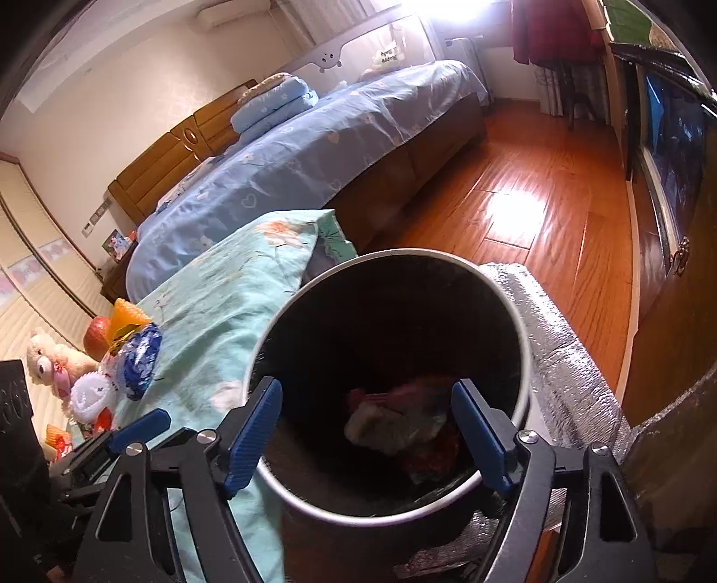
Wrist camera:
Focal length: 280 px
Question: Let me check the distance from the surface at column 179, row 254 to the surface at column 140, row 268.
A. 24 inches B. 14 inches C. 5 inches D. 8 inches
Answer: C.

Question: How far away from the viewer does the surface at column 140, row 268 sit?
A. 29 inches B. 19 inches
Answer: B.

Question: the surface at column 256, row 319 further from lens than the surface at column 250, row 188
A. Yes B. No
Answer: B.

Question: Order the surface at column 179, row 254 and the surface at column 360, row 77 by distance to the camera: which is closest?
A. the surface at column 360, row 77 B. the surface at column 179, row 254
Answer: B.

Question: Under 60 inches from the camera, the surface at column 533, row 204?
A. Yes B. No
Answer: A.

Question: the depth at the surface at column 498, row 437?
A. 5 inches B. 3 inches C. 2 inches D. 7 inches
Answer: B.

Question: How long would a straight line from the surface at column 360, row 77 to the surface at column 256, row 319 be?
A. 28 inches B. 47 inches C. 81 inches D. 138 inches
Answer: C.

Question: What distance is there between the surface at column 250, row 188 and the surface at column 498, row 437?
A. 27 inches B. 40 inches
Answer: A.

